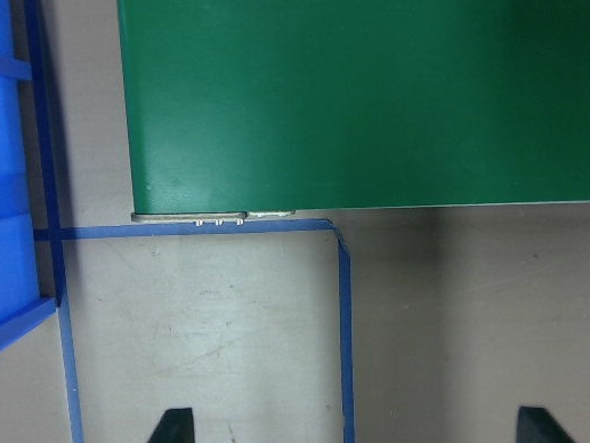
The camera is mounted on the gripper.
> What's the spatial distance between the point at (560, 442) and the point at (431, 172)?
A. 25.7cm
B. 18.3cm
A
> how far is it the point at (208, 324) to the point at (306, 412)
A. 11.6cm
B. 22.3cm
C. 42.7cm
A
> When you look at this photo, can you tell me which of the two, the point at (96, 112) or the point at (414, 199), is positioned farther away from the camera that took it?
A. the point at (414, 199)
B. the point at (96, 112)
B
